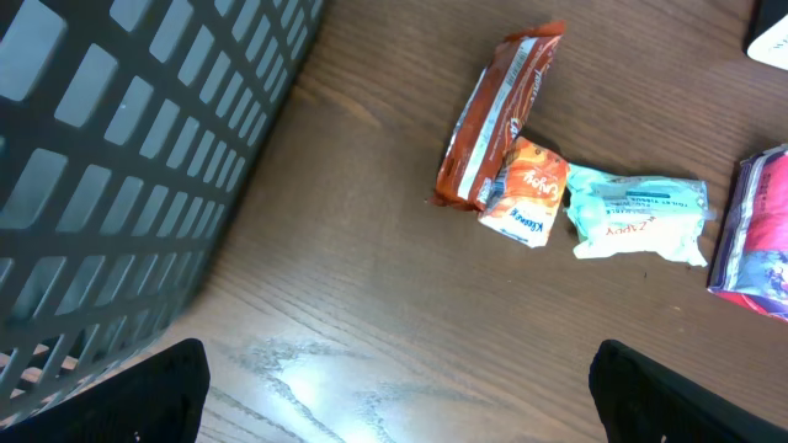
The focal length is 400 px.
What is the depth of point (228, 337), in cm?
32.5
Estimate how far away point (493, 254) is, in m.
0.34
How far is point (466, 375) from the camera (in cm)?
32.6
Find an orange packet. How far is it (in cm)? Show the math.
Position in the image: (530, 186)
Opposite edges: (510, 235), (548, 150)
Apparent span = sqrt((548 - 510)^2 + (235 - 150)^2) = 93 px
True span: about 7.4 cm
Depth = focal length * true span / apparent span = 400 * 7.4 / 93 = 31.8 cm
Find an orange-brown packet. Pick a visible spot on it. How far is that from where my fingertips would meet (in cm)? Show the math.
Where the fingertips would meet: pixel (393, 363), depth: about 9.5 cm
Orange-brown packet: pixel (496, 110), depth: about 31.3 cm
Forward = object depth - fingertip depth = 31.3 - 9.5 = 21.8 cm
Right of the fingertips: about 7.9 cm
Down from the fingertips: about -12.1 cm
Distance = sqrt(forward^2 + right^2 + down^2) = sqrt(21.8^2 + 7.9^2 + (-12.1)^2) = 26.2 cm
